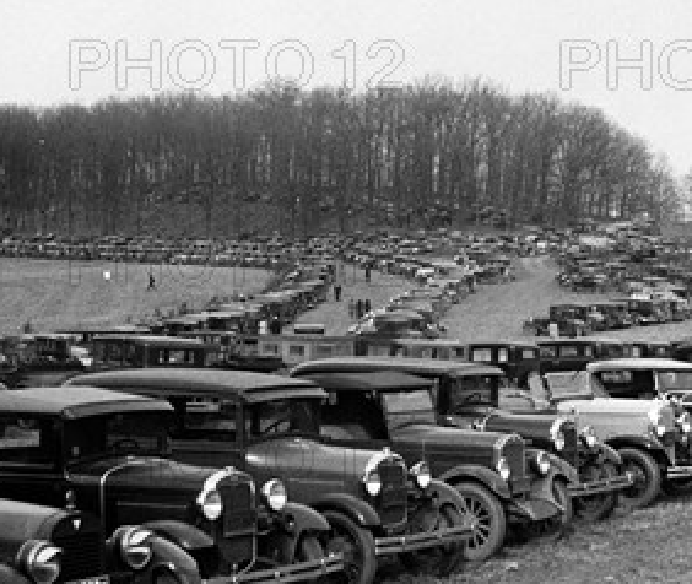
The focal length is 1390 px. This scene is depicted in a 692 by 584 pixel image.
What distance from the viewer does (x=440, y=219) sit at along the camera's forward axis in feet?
257

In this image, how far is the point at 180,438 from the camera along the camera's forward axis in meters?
11.9

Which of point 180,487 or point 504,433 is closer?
point 180,487

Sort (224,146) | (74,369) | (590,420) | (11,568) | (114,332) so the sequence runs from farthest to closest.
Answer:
(224,146)
(114,332)
(74,369)
(590,420)
(11,568)

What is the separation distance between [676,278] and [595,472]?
138ft

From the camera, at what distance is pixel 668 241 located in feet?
214

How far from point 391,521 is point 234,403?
1733mm

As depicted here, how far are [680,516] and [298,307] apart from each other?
31.6 meters

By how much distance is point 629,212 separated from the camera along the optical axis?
8001 centimetres

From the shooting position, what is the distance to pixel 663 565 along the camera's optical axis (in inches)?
515

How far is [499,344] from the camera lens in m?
23.8

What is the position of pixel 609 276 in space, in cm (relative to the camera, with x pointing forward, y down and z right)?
(5602, -65, 1059)

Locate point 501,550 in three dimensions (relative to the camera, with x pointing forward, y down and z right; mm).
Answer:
(13678, 2534, 1524)

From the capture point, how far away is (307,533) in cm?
1106

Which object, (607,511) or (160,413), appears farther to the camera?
(607,511)

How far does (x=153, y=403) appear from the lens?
11.0 metres

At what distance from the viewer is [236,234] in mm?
67152

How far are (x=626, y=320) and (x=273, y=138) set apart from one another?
3185cm

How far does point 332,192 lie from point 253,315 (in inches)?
1449

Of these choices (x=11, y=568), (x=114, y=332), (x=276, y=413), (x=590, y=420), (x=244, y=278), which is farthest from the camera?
(x=244, y=278)

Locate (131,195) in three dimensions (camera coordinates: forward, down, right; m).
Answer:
(63.12, -4.44, -9.83)

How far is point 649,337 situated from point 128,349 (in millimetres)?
20183

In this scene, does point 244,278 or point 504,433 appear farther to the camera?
point 244,278
